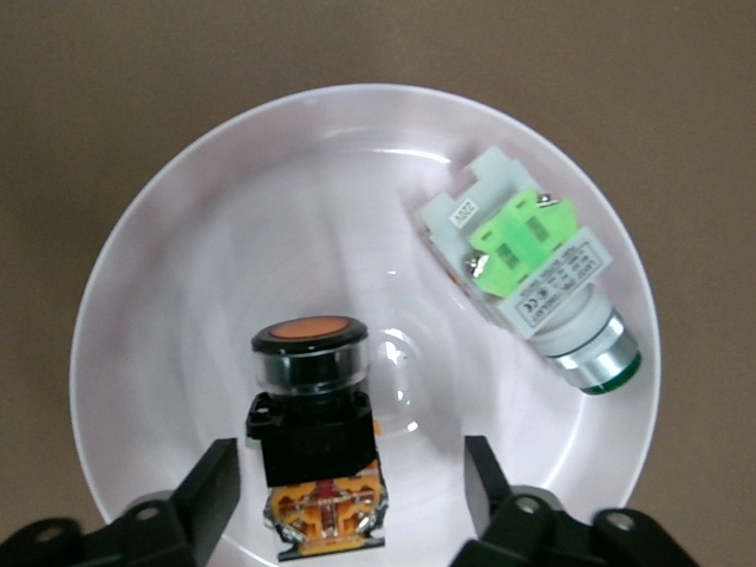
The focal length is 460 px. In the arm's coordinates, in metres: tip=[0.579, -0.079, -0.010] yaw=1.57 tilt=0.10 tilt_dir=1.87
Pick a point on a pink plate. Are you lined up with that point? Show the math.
Pink plate: at (226, 261)
Going straight down, the gripper lands at: (350, 451)
Offset right in the image ≈ -0.040 m
Offset up in the image ≈ 0.069 m
Image right, in the arm's axes = (cos(yaw), sin(yaw)) = (cos(1.57), sin(1.57)) = (0.001, 1.000)
Image up, in the arm's axes = (-sin(yaw), cos(yaw)) = (-1.000, 0.001)
Move = offset right * image right + offset up * image up = -0.040 * (0.001, 1.000) + 0.069 * (-1.000, 0.001) = (-0.069, -0.040) m
New position = tip + move = (0.579, -0.079) + (-0.069, -0.040) = (0.510, -0.119) m
Length of the move = sqrt((-0.069)^2 + (-0.040)^2) = 0.080 m
Lined up (within 0.02 m)? 0.080 >= 0.02, so no
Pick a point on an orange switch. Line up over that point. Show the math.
Orange switch: at (311, 425)
Going straight down, the gripper lands at: (350, 451)
Offset right in the image ≈ -0.012 m
Offset up in the image ≈ 0.023 m
Image right, in the arm's axes = (cos(yaw), sin(yaw)) = (cos(1.57), sin(1.57)) = (0.001, 1.000)
Image up, in the arm's axes = (-sin(yaw), cos(yaw)) = (-1.000, 0.001)
Move = offset right * image right + offset up * image up = -0.012 * (0.001, 1.000) + 0.023 * (-1.000, 0.001) = (-0.023, -0.012) m
New position = tip + move = (0.579, -0.079) + (-0.023, -0.012) = (0.556, -0.091) m
Length of the move = sqrt((-0.023)^2 + (-0.012)^2) = 0.026 m
Lined up to begin with (within 0.02 m)? 0.026 >= 0.02, so no
